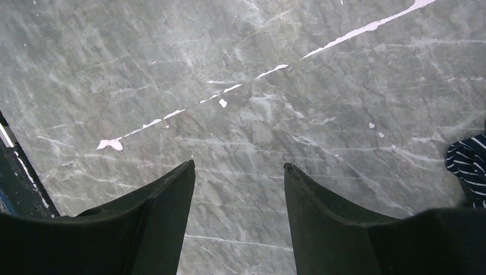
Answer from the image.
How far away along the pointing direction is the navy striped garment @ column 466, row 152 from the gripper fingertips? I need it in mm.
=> 19 mm
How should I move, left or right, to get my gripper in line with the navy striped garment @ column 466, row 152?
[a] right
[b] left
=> a
